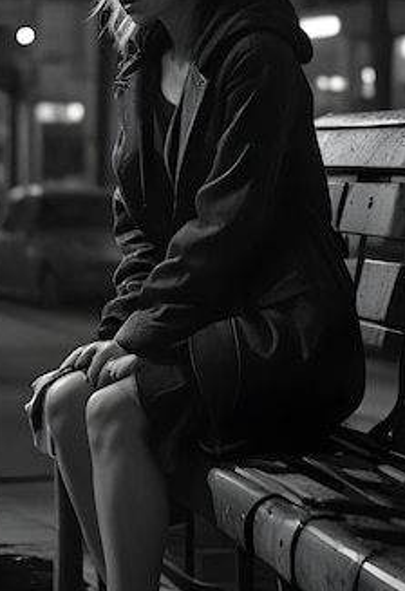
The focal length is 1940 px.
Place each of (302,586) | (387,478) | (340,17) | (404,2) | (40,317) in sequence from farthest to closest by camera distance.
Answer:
(340,17), (404,2), (40,317), (387,478), (302,586)

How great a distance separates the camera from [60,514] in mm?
4881

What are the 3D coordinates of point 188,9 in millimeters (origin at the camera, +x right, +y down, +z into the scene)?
(-28, -582, 3943)

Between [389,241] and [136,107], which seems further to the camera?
[389,241]

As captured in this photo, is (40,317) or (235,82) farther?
(40,317)

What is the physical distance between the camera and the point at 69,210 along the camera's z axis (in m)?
22.3

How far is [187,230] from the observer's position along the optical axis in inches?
144

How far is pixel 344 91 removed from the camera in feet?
140

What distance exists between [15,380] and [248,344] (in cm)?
886

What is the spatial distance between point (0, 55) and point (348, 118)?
32.6 meters

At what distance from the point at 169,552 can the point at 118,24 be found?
216cm

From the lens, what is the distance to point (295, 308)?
3.62 meters

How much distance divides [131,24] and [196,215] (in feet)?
1.80

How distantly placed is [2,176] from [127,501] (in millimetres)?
45718

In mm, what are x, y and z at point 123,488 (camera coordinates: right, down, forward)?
(-147, 361, 3623)

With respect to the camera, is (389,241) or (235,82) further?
(389,241)

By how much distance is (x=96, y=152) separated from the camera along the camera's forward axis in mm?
37456

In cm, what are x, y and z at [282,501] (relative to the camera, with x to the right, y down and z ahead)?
(13, 34, 321)

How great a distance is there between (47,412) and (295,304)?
67cm

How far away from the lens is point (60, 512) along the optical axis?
16.0ft

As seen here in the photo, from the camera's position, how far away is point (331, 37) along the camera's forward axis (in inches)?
1391

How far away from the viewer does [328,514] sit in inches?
121

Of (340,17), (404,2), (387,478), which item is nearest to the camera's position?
(387,478)
